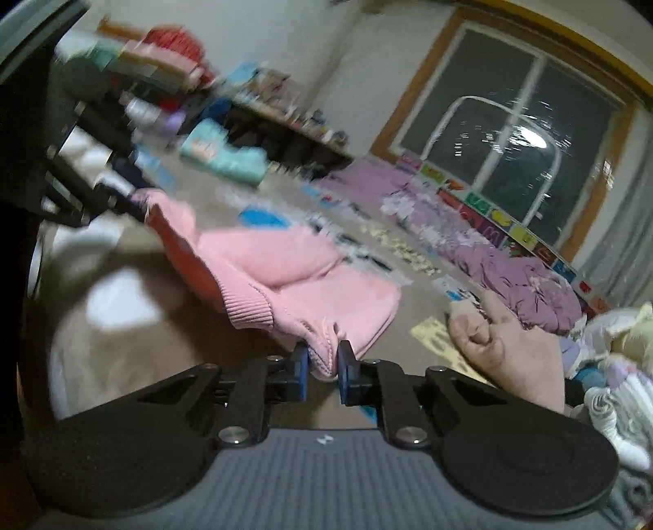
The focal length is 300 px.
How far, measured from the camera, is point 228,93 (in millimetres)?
1346

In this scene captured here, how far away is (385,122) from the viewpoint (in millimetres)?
1943

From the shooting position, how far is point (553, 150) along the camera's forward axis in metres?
1.361

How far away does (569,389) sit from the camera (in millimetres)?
526

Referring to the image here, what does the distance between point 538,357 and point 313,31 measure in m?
2.430

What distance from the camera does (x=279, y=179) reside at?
894mm

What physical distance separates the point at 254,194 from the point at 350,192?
1.095m

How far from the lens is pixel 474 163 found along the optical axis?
1.644 metres

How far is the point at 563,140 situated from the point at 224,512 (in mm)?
2194

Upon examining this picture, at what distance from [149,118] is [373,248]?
579 millimetres

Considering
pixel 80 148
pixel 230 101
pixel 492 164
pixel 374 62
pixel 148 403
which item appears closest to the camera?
pixel 148 403

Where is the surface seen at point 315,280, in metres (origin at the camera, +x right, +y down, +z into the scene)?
(-0.008, 0.005, 0.353)

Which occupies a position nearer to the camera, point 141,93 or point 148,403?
point 148,403

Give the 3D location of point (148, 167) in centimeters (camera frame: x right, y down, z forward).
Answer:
(-28.5, -17.8, 41.8)

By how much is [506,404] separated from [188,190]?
473 millimetres

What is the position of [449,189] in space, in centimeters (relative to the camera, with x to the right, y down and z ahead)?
(79.1, -53.5, 172.1)

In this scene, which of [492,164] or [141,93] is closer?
[141,93]

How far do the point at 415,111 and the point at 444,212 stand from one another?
816mm

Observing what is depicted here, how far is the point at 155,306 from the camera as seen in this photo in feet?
0.685

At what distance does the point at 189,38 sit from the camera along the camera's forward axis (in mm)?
1028

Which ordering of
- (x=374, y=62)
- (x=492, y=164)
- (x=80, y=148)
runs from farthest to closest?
(x=374, y=62)
(x=492, y=164)
(x=80, y=148)

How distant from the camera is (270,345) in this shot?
233 millimetres

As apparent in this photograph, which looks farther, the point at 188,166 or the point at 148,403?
the point at 188,166
